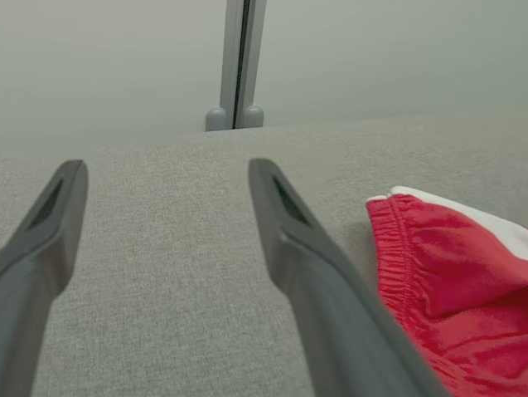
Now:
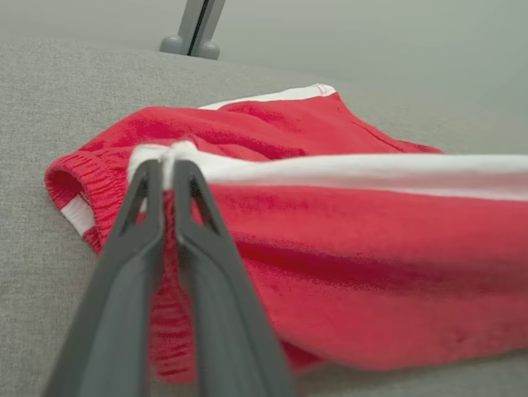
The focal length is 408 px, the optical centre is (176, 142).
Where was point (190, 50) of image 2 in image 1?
[234, 118]
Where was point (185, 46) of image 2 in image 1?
[228, 115]
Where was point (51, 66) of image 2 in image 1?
[114, 172]
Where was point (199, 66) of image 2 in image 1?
[248, 138]
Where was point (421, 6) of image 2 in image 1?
[455, 22]
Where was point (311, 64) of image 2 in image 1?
[358, 103]
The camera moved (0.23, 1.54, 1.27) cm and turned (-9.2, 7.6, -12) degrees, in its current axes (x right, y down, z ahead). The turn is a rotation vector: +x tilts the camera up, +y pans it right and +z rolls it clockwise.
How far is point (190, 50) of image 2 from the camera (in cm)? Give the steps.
In image 1: (234, 118)
Lens distortion: small
With the camera's turn undone = (234, 118) rotated by (9.2, -7.6, 12) degrees = (191, 59)
Disparity in y = 59 - 50 = 9 px, too small to triangulate
Depth by eye ≈ 80.5 cm
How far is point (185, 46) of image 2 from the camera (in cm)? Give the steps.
In image 1: (228, 115)
Lens distortion: small
With the camera's turn undone = (228, 115) rotated by (9.2, -7.6, 12) degrees = (186, 55)
Disparity in y = 55 - 46 = 9 px, too small to triangulate
Depth by eye ≈ 77.1 cm
